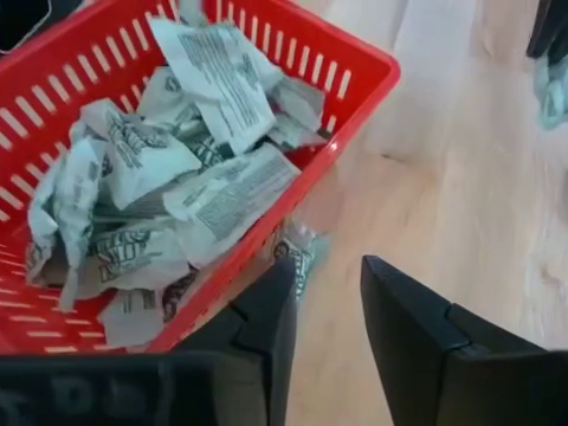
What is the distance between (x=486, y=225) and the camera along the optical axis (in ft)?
0.583

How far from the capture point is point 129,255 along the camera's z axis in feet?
0.445

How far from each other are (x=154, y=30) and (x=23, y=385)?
141mm

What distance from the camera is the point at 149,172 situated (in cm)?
14.1

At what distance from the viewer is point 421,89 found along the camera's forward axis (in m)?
0.215

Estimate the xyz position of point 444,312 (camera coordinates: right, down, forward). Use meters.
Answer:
(0.031, 0.019, 0.072)

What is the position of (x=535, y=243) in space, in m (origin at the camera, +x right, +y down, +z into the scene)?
(0.118, 0.014, 0.174)

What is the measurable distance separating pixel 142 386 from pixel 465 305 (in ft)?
0.513

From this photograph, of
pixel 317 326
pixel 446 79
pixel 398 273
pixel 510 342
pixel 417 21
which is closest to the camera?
pixel 510 342

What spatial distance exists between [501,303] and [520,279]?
0.62 inches

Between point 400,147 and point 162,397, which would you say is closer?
point 162,397

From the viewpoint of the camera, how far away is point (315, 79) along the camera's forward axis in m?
0.168

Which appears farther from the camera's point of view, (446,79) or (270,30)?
(446,79)

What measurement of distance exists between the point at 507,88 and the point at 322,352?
18.4cm

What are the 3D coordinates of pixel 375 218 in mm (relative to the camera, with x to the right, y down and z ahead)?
(43, 2, 178)

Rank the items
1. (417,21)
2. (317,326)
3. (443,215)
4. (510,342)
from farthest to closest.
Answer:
(417,21)
(443,215)
(317,326)
(510,342)

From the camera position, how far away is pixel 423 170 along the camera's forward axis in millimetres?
190

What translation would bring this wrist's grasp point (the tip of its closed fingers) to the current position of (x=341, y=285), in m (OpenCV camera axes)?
(0.009, 0.013, 0.054)

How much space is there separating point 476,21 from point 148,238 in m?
0.241

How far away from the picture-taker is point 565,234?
177 millimetres

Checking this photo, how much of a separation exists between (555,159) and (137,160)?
8.03 inches

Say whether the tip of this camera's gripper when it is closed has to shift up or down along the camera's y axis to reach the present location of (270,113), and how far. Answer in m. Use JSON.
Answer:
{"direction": "up", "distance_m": 0.059}

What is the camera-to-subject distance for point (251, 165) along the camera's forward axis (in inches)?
5.79

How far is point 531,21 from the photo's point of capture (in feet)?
0.803

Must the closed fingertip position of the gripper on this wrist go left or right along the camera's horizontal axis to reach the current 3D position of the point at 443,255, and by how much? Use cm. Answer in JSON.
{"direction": "right", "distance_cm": 5.6}

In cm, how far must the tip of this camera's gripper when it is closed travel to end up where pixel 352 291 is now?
5.7
